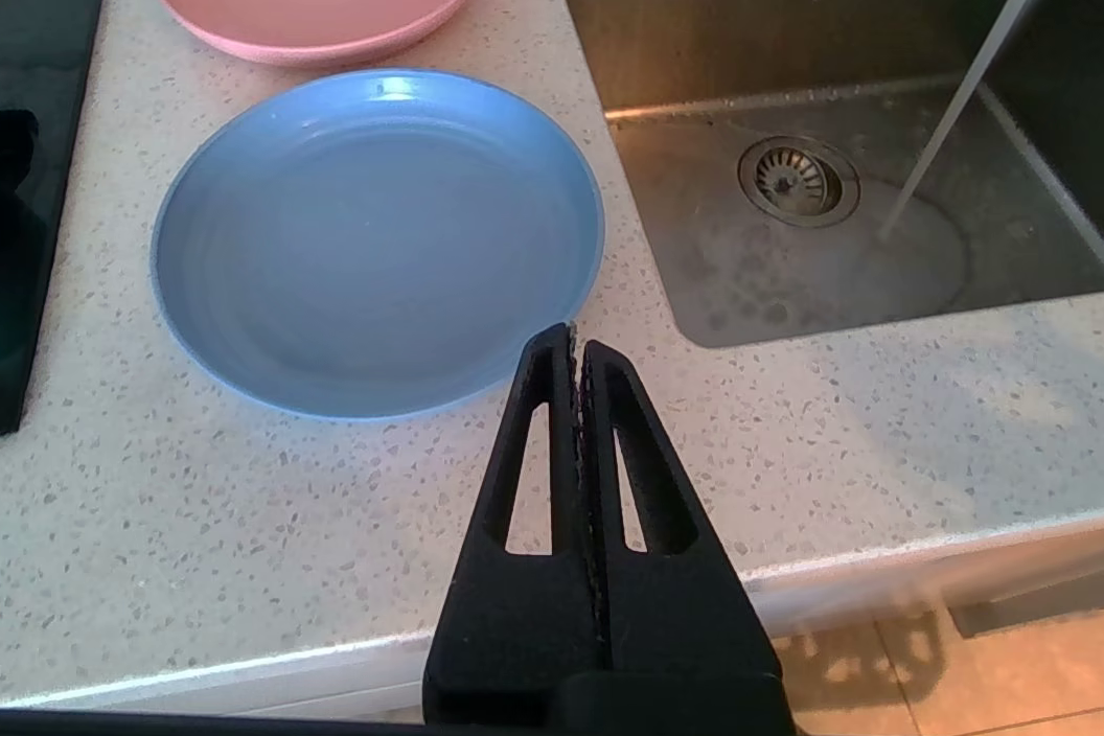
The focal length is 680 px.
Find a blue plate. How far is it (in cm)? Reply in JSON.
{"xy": [380, 229], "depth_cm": 32.3}
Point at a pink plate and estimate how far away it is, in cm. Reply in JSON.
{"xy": [319, 44], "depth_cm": 38.3}
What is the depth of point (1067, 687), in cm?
85.5
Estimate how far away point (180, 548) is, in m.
0.255
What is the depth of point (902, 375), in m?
0.302
